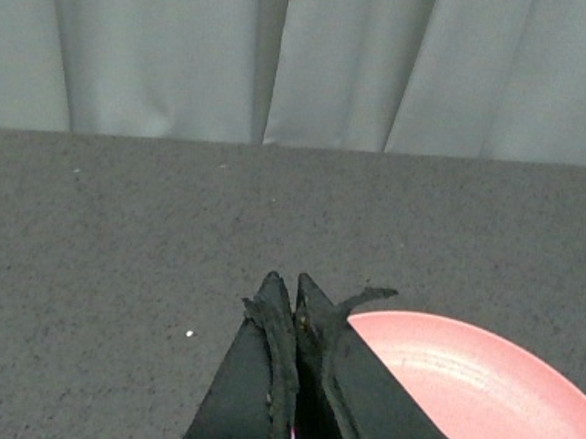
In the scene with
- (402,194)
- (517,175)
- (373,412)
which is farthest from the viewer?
(517,175)

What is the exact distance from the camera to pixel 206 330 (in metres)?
0.437

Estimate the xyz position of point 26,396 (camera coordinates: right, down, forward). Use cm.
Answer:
(-16.7, 11.1, 37.3)

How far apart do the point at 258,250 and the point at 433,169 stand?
9.27 inches

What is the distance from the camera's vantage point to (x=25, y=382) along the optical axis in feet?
1.247

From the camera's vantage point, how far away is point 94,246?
48.6 centimetres

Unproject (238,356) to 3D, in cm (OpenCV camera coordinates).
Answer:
(-0.7, 1.7, 7.9)

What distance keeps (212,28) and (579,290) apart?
38.6 cm

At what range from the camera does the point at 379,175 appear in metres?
0.628

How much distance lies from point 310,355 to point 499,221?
0.545 metres

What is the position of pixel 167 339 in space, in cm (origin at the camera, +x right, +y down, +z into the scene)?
(-8.8, 8.4, 42.5)

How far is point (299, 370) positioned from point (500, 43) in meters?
0.554

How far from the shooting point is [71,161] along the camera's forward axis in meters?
0.569

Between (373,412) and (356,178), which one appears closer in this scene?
(373,412)

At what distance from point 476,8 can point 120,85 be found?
1.109 ft

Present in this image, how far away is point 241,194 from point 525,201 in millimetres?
281

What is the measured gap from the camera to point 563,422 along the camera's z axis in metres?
0.404

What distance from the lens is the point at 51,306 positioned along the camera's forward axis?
1.417 feet

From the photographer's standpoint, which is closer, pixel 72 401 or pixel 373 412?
pixel 373 412

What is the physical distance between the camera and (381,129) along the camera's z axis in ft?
2.110

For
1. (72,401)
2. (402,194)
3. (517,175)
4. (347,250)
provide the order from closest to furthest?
(72,401)
(347,250)
(402,194)
(517,175)

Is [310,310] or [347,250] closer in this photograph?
[310,310]

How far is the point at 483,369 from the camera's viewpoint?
0.428 meters
